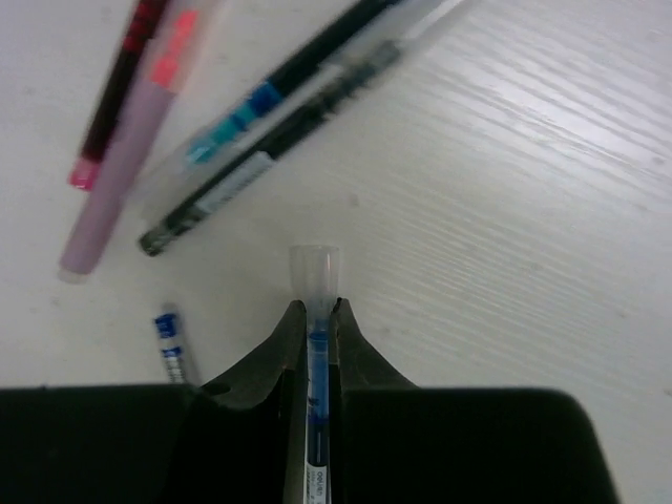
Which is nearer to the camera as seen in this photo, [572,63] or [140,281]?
[572,63]

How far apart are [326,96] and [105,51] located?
79mm

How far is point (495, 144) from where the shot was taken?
0.136 meters

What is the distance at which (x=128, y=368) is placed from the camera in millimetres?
164

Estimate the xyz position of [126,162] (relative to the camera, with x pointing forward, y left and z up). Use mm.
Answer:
(142, 73, 32)

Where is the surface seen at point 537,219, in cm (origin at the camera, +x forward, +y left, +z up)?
(13.9, -6.7, 1.2)

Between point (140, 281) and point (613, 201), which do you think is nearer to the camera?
point (613, 201)

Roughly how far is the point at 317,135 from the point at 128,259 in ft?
0.277

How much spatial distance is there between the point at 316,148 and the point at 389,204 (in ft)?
0.102

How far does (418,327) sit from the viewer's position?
0.150m

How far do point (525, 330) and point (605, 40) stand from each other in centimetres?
9.7

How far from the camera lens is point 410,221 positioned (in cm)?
14.3

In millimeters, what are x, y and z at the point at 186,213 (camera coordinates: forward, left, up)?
(143, 52, 14)

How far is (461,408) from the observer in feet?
0.106

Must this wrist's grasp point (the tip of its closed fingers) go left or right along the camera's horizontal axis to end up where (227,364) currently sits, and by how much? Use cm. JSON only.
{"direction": "left", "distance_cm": 3.7}

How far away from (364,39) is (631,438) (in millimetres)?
170

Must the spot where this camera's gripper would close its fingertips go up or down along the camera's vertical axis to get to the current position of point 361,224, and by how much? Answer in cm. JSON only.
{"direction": "up", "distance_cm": 3.0}

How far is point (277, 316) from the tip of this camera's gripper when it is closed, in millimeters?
18

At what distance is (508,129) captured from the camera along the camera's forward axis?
0.442ft

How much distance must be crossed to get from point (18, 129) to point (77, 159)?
0.082 feet

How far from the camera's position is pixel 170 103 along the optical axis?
0.141 meters

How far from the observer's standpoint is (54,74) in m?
0.144

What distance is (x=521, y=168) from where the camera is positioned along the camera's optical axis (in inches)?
5.38

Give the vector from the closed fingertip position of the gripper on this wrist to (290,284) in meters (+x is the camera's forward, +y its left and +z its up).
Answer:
(0.001, 0.012, 0.009)
